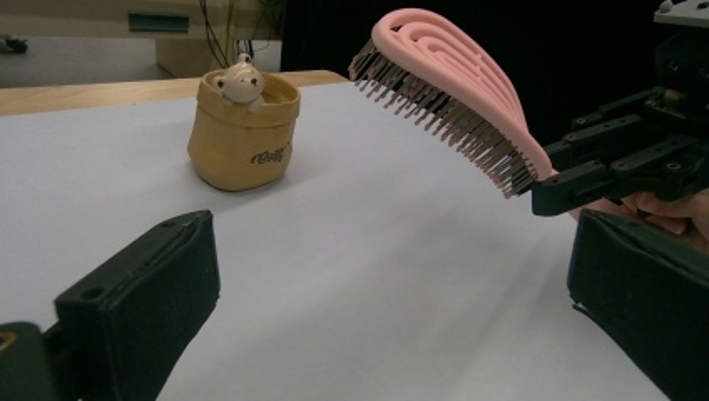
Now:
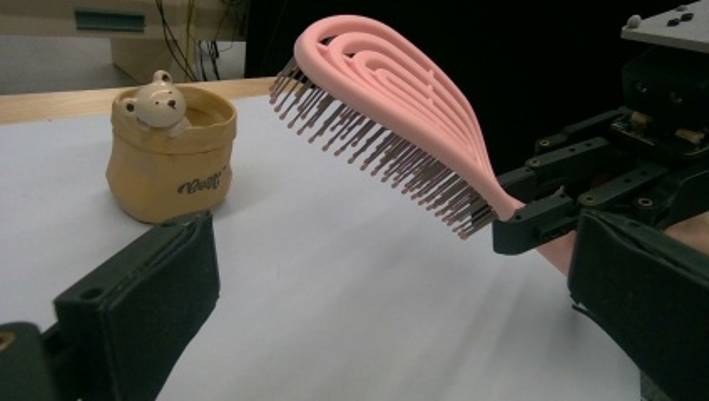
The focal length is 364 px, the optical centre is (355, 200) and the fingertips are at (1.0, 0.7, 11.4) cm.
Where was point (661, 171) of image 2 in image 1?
[690, 140]
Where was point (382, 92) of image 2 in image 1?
[443, 67]
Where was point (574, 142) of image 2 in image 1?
[609, 119]
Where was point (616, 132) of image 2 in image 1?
[649, 109]
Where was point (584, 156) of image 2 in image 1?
[618, 131]
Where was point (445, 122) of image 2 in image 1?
[492, 96]
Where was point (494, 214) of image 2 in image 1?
[532, 175]
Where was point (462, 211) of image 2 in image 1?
[505, 171]
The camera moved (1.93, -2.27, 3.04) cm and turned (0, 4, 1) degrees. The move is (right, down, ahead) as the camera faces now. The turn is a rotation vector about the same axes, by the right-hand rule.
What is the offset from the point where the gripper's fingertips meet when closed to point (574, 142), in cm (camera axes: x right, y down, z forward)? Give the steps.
Match in image 1: (609, 119)
Lens distortion: small, but there's too little parallax to triangulate reliably
Depth by eye: about 22.2 cm
Right of the camera: about 13.5 cm
Down from the camera: about -3.6 cm
Offset = (right, down, depth) - fingertips = (13.5, -3.6, 22.2) - (1.0, 0.7, 11.4) = (12.5, -4.3, 10.8) cm
Between the fingers? no
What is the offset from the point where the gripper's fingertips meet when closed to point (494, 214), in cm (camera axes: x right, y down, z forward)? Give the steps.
Match in image 1: (532, 175)
Lens distortion: small
Without the rotation = (532, 175) rotated by (0, -4, -1) degrees = (501, 173)
Disparity in y = 173 - 214 = -41 px
Pixels from centre = 173 - 200 = -27 px
Depth = (focal length * move down - pixels from centre * move ahead) / disparity = (364 * (-2.27) - (-27) * 3.04) / (-41) = (-826.28 - (-82.08)) / (-41) = -744.2 / (-41) = 18.2 cm
Right of the camera = (x - centre x) * depth / focal length = (494 - 355) * 18.2 / 364 = 6.9 cm
Down from the camera = (y - centre y) * depth / focal length = (214 - 200) * 18.2 / 364 = 0.7 cm
Offset = (right, down, depth) - fingertips = (6.9, 0.7, 18.2) - (1.0, 0.7, 11.4) = (5.9, 0.0, 6.8) cm
Between the fingers? no
